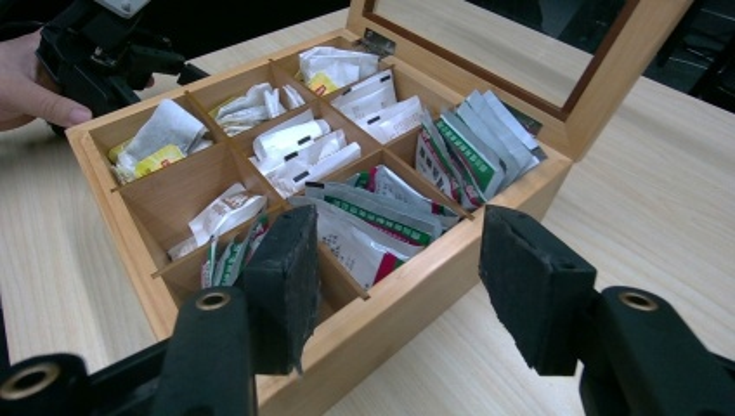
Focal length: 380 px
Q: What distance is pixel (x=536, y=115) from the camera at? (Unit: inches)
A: About 9.2 inches from the camera.
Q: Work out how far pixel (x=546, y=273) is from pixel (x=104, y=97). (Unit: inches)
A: About 12.8 inches.
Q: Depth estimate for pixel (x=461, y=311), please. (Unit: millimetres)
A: 240 millimetres or so.
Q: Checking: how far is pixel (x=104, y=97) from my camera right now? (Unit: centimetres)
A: It's about 27.9 centimetres away.
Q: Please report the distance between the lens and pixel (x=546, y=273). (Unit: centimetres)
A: Looks like 7.0 centimetres.
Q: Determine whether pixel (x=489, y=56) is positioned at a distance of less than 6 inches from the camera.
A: No.
